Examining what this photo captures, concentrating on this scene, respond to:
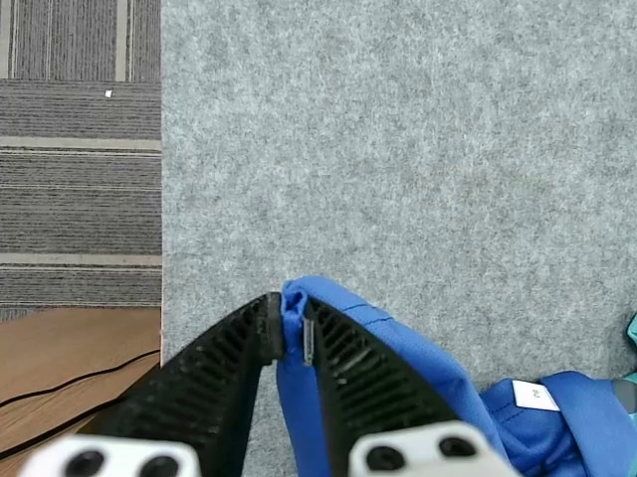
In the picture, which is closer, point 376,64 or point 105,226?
point 376,64

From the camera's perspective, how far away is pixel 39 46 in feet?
3.346

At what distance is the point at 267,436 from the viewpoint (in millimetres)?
260

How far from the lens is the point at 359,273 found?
25.7 centimetres

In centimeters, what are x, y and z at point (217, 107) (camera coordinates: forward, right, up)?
(25.5, -5.0, 7.0)

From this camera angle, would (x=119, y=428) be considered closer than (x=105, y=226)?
Yes

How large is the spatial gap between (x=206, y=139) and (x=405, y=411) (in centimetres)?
20.5

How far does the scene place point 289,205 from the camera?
0.840ft

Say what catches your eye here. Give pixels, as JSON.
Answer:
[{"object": "grey felt table", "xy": [398, 119]}, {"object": "crumpled royal-blue fabric shirt", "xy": [398, 343]}]

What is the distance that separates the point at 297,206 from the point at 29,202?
0.964 meters

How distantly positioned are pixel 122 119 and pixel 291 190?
0.865 metres

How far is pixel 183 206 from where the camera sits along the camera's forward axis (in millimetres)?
257

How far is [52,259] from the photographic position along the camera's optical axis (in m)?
0.998

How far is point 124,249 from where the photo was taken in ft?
3.244

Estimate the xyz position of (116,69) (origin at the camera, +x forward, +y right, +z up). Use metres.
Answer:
(1.011, -0.422, 0.364)

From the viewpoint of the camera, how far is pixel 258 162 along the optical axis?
0.255 m

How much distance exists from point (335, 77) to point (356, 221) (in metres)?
0.082

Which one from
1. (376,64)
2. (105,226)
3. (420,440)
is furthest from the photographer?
(105,226)
